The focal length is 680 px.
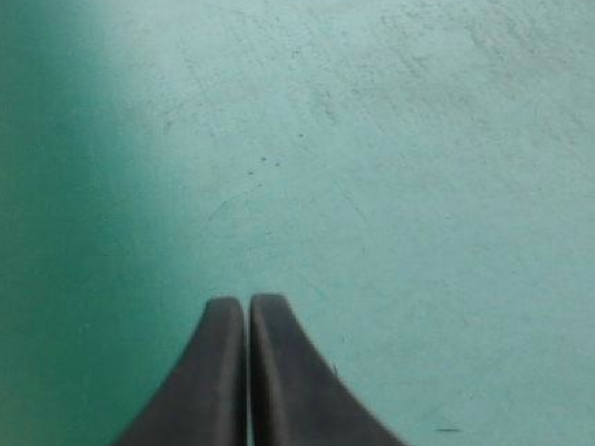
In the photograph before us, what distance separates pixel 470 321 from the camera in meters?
0.315

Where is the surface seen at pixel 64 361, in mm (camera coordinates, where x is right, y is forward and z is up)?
(-109, 318, -65)

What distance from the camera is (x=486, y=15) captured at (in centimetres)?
47.8

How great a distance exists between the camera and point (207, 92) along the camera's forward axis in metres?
0.451

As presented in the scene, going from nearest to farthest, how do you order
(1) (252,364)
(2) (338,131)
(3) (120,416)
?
(1) (252,364) < (3) (120,416) < (2) (338,131)

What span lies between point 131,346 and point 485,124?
0.233 m

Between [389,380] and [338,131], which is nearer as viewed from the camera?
[389,380]

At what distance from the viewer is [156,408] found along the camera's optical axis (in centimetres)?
8.3

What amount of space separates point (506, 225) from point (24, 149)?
0.295 meters

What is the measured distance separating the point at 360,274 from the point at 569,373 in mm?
96

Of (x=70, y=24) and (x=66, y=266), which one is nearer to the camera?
(x=66, y=266)

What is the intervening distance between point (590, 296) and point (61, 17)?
0.445 m

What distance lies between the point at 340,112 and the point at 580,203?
0.144 m

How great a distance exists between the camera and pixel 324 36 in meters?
0.483

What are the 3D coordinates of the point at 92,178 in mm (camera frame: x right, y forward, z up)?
(-124, 403, 27)

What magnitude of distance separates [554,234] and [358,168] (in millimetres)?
105

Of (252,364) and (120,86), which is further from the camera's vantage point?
(120,86)

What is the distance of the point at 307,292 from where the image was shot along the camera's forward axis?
33.2cm

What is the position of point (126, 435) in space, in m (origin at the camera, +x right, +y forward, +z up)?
(-0.019, 0.077, -0.024)

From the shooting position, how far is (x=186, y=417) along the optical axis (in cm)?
8.1

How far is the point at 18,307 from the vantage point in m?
0.341

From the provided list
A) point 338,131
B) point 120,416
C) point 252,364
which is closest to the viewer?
point 252,364

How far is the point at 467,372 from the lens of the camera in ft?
0.979
